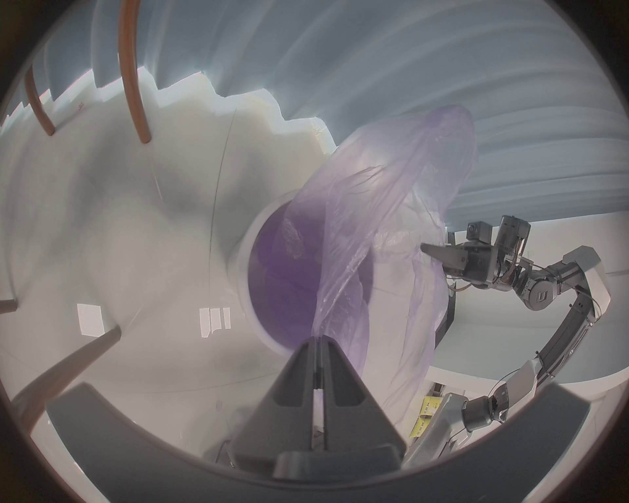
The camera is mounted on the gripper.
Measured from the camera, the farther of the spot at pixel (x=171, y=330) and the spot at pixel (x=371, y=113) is the spot at pixel (x=371, y=113).
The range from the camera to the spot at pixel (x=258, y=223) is 16 cm.
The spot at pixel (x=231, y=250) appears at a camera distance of 36 cm.
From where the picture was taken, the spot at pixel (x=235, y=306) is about 36 cm away.
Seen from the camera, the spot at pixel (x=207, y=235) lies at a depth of 33 cm.
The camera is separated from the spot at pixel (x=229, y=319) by 35 cm.
